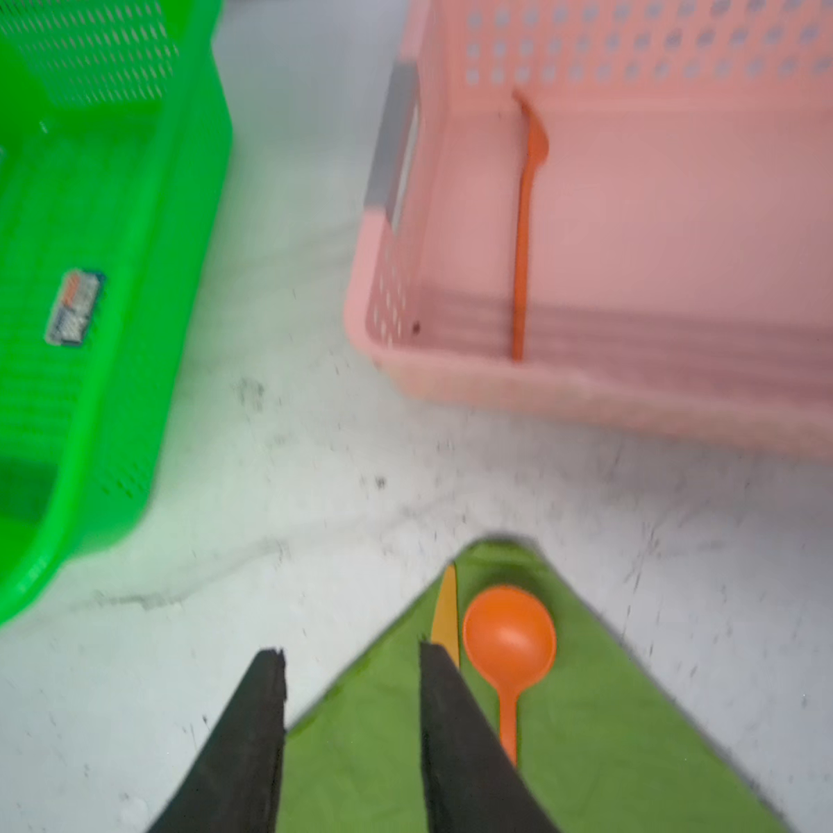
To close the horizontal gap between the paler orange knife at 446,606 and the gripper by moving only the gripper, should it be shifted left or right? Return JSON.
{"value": "right"}
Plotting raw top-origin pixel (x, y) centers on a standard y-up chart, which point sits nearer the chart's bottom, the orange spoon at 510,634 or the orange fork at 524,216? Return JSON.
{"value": "the orange fork"}
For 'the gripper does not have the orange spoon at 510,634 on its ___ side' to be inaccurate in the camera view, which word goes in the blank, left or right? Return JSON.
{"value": "right"}
